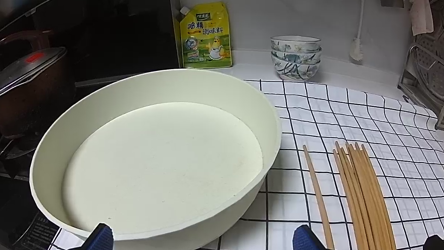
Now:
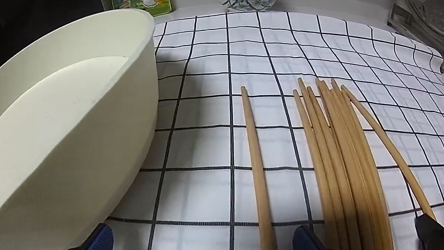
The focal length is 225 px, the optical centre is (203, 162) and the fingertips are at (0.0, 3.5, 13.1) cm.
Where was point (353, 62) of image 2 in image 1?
[369, 128]
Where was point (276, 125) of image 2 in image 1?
[325, 172]
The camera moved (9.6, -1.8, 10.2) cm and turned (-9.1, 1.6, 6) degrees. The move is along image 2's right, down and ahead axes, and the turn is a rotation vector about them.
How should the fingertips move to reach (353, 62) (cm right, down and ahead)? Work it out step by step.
Match in image 1: (369, 128)
Lens distortion: too large to triangulate
Depth by eye ≈ 22.1 cm
Right of the camera ≈ 19.4 cm
Down from the camera ≈ -12.9 cm
From the fingertips = (right, down, depth) - fingertips = (19.4, -12.9, 22.1) - (0.0, 3.5, 13.1) = (19.4, -16.4, 9.0) cm
Between the fingers? no
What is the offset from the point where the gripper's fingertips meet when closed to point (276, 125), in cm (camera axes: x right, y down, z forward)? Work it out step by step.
Match in image 1: (325, 172)
Lens distortion: too large to triangulate
Depth by eye ≈ 16.9 cm
Right of the camera ≈ 5.7 cm
Down from the camera ≈ -2.9 cm
From the fingertips = (right, down, depth) - fingertips = (5.7, -2.9, 16.9) - (0.0, 3.5, 13.1) = (5.7, -6.4, 3.8) cm
Between the fingers? no
